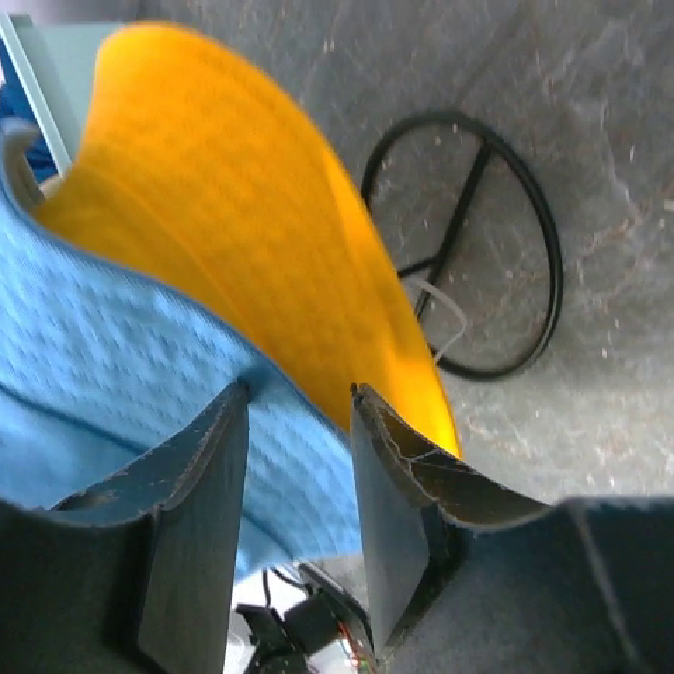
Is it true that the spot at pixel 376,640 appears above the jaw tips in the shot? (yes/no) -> No.
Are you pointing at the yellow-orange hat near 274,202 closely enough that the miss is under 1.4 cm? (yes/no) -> No.
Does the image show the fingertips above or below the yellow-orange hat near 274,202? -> Below.
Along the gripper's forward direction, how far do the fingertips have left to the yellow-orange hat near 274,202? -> Approximately 5.1 cm.
